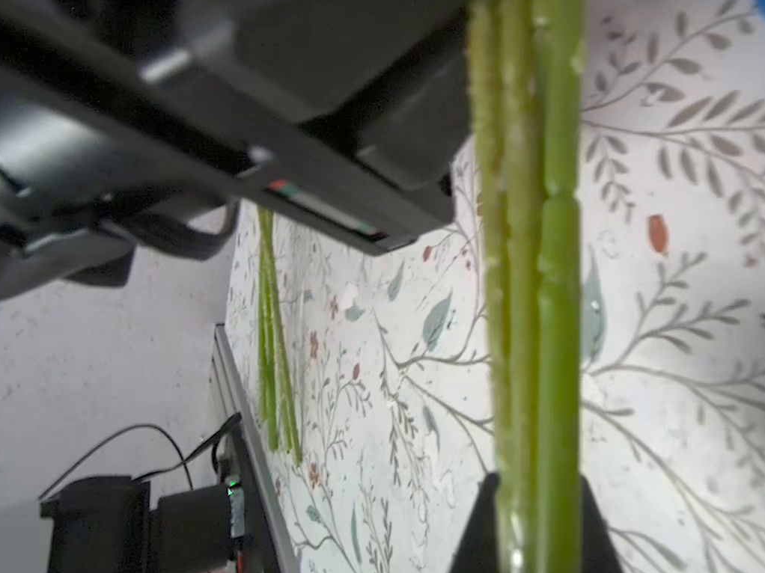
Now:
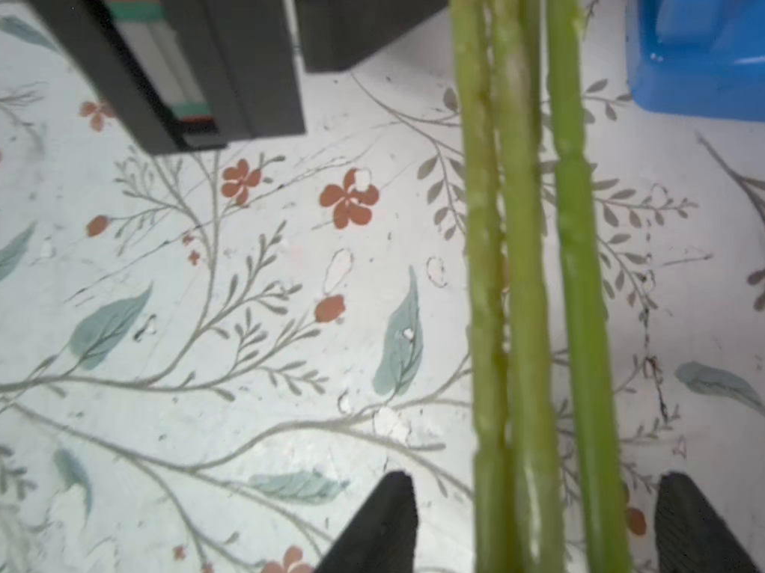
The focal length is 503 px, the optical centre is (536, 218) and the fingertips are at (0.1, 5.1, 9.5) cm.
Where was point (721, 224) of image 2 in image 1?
out of view
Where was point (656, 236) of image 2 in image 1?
out of view
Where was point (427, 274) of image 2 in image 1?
[602, 247]
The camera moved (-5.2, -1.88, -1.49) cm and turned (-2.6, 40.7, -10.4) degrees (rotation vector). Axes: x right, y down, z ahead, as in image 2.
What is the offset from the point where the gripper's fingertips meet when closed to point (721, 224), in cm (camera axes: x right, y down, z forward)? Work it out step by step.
Same point in image 1: out of view, so can't triangulate
Estimated depth ~ 12.9 cm
Right of the camera = (x - centre x) * depth / focal length = (721 - 536) * 12.9 / 503 = 4.7 cm
Down from the camera = (y - centre y) * depth / focal length = (224 - 218) * 12.9 / 503 = 0.2 cm
From the fingertips = (right, down, depth) - fingertips = (4.7, 0.2, 12.9) - (0.1, 5.1, 9.5) = (4.6, -4.9, 3.4) cm
Is that point where the fingertips would close? no
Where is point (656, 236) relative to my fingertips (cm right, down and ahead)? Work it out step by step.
Same point in image 1: out of view, so can't triangulate
Estimated depth ~ 13.1 cm
Right of the camera = (x - centre x) * depth / focal length = (656 - 536) * 13.1 / 503 = 3.1 cm
Down from the camera = (y - centre y) * depth / focal length = (236 - 218) * 13.1 / 503 = 0.5 cm
From the fingertips = (right, down, depth) - fingertips = (3.1, 0.5, 13.1) - (0.1, 5.1, 9.5) = (3.0, -4.6, 3.6) cm
Is that point where the fingertips would close? no
